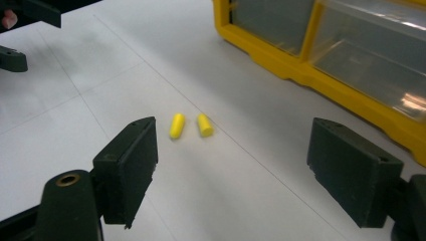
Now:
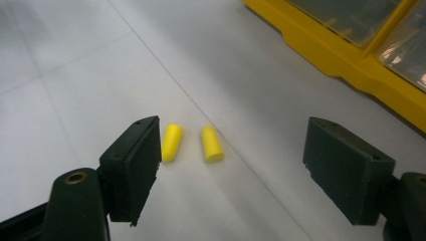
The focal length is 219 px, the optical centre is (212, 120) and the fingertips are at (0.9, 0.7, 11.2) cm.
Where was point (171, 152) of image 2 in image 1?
[177, 131]
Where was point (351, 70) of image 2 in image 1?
[294, 72]
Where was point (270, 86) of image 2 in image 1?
[244, 89]
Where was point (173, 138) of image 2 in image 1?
[178, 122]
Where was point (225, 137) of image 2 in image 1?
[214, 121]
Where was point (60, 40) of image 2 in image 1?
[91, 71]
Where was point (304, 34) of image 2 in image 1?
[264, 53]
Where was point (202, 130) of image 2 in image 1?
[197, 116]
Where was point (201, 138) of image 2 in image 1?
[196, 122]
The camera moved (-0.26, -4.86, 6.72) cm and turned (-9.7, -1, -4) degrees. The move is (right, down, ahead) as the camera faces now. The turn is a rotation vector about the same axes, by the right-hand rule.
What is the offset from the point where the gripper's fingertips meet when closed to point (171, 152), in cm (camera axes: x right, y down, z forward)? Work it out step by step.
In image 1: (177, 131)
Lens distortion: small
Without the rotation = (177, 131) rotated by (9.7, 1, 4) degrees = (181, 91)
Shift in y = 91 − 152 = -61 px
Pixels from centre = 91 − 120 = -29 px
Depth = (focal length × move down − pixels from centre × move ahead) ÷ shift = (219 × (-4.86) − (-29) × 6.72) ÷ (-61) = (-1064.34 − (-194.88)) ÷ (-61) = -869.46 ÷ (-61) = 14.3 cm
Right of the camera = (x − centre x) × depth ÷ focal length = (171 − 212) × 14.3 ÷ 219 = -2.7 cm
Down from the camera = (y − centre y) × depth ÷ focal length = (152 − 120) × 14.3 ÷ 219 = 2.1 cm
Offset = (right, down, depth) − fingertips = (-2.7, 2.1, 14.3) − (0.9, 0.7, 11.2) = (-3.6, 1.4, 3.1) cm
Between the fingers? no
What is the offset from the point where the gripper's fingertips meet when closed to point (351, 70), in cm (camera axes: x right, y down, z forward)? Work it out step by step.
In image 1: (294, 72)
Lens distortion: small
Without the rotation = (294, 72) rotated by (9.7, 1, 4) degrees = (307, 37)
Shift in x = 307 − 351 = -44 px
Pixels from centre = 307 − 212 = 95 px
Depth = (focal length × move right − pixels from centre × move ahead) ÷ shift = (219 × (-0.26) − 95 × 6.72) ÷ (-44) = (-56.94 − 638.4) ÷ (-44) = -695.34 ÷ (-44) = 15.8 cm
Right of the camera = (x − centre x) × depth ÷ focal length = (351 − 212) × 15.8 ÷ 219 = 10.0 cm
Down from the camera = (y − centre y) × depth ÷ focal length = (70 − 120) × 15.8 ÷ 219 = -3.6 cm
Offset = (right, down, depth) − fingertips = (10.0, -3.6, 15.8) − (0.9, 0.7, 11.2) = (9.1, -4.3, 4.6) cm
Between the fingers? no
